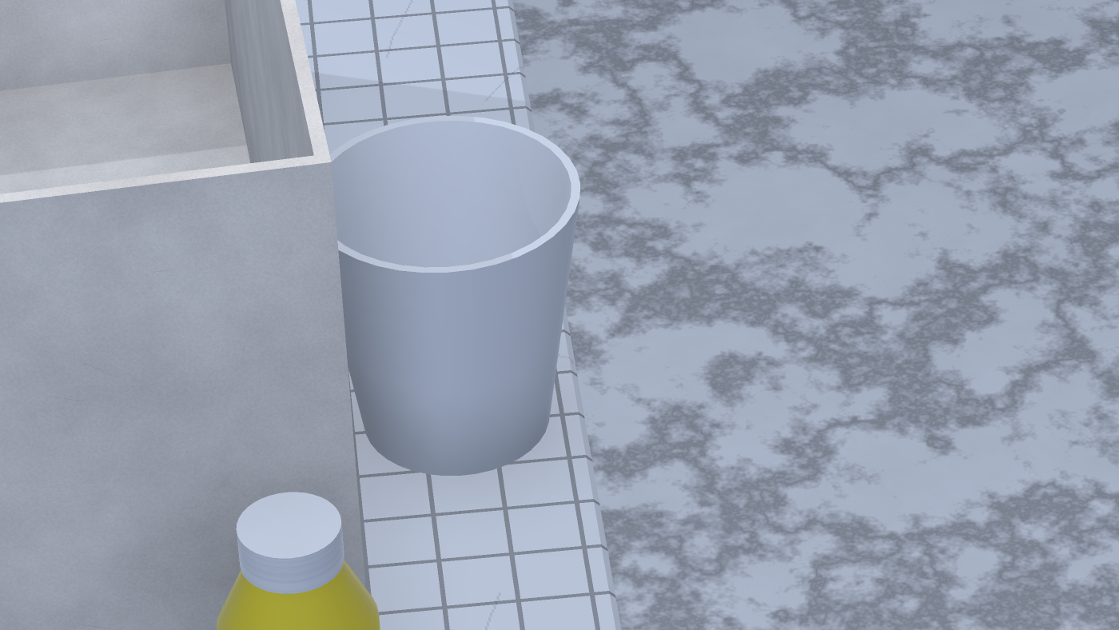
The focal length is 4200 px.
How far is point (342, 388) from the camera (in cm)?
121.1
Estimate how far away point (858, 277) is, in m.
2.907
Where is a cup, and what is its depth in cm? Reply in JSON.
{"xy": [460, 328], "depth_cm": 135.6}
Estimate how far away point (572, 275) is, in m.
2.920
